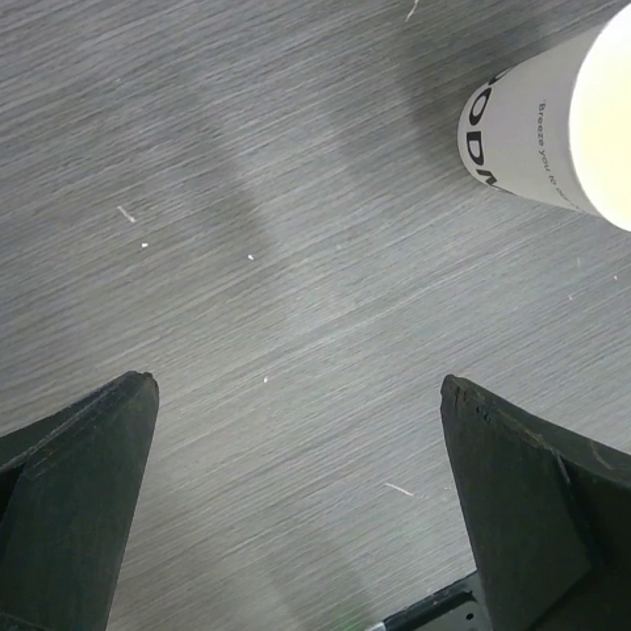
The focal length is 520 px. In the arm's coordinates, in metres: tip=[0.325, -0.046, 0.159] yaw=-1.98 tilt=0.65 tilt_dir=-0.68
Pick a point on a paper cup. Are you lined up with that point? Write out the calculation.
Paper cup: pixel (606, 125)
Going straight down, the gripper lands at: (247, 287)
Gap right in the image ≈ 0.120 m
Gap up in the image ≈ 0.077 m
Image right, in the arm's axes = (cos(yaw), sin(yaw)) = (cos(-1.98), sin(-1.98)) = (-0.398, -0.917)
Image up, in the arm's axes = (-sin(yaw), cos(yaw)) = (0.917, -0.398)
Move = gap right × image right + gap up × image up = 0.120 × (-0.398, -0.917) + 0.077 × (0.917, -0.398) = (0.023, -0.141) m
Target = tip + move = (0.325, -0.046) + (0.023, -0.141) = (0.348, -0.187) m
Distance to move = √(0.023² + (-0.141)²) = 0.143 m
Lined up (within 0.02 m)? 0.143 ≥ 0.02, so no
